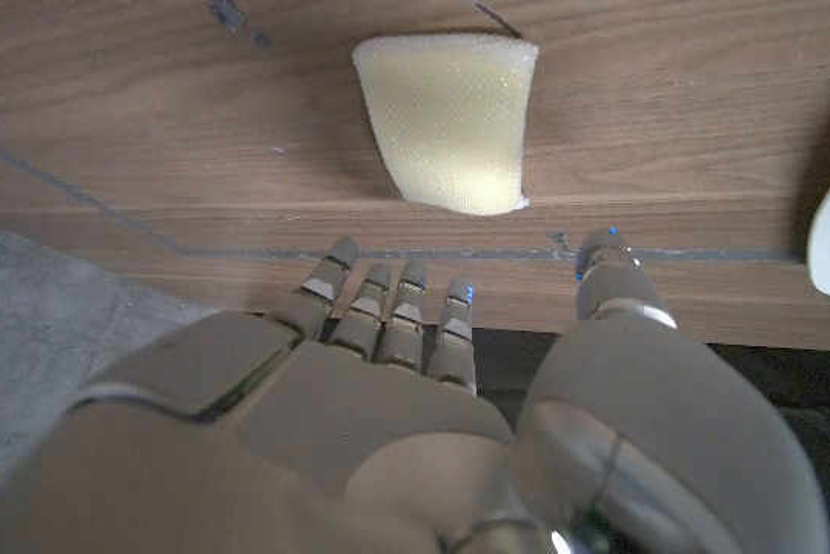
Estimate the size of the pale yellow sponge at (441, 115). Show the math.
Physical size ≈ 8.4 cm
Edges: (436, 205), (446, 33)
Apparent size = √((446 − 436)² + (205 − 33)²) = 172 px
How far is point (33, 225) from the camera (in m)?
0.37
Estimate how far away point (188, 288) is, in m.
0.55
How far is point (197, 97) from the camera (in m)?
0.18
